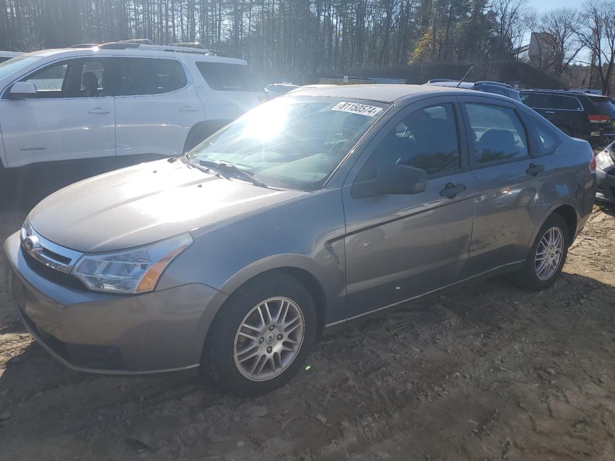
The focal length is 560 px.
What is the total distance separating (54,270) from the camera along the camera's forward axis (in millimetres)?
2862

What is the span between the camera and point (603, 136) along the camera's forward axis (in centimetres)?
1676

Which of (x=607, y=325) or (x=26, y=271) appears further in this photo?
(x=607, y=325)

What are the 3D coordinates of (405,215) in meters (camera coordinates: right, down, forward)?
(0.63, -0.10, 3.59)

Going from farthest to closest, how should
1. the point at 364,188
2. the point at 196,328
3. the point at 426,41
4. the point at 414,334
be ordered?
the point at 426,41 → the point at 414,334 → the point at 364,188 → the point at 196,328

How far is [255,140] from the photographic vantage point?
4.01 m

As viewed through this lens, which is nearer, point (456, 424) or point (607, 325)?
point (456, 424)

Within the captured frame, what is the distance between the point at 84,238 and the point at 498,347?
2.86 meters

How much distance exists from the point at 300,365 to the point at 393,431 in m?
0.66

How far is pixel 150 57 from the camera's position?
288 inches

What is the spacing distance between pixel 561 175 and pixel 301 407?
10.3ft

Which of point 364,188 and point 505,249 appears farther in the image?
point 505,249

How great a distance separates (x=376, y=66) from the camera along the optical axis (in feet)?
202

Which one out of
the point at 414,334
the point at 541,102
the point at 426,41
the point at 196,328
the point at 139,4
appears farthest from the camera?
the point at 426,41

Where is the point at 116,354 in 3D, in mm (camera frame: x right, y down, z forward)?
(-938, 608, 2687)

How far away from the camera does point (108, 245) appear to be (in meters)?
2.75

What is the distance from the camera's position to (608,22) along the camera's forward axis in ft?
203

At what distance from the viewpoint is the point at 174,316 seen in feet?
8.83

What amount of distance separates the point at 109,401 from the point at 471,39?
216 ft

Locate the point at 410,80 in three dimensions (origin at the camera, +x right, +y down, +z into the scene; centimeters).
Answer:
(927, -1359, 5093)

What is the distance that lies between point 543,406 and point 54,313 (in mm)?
2755

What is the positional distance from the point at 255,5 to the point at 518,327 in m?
59.6

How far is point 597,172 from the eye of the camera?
8642 millimetres
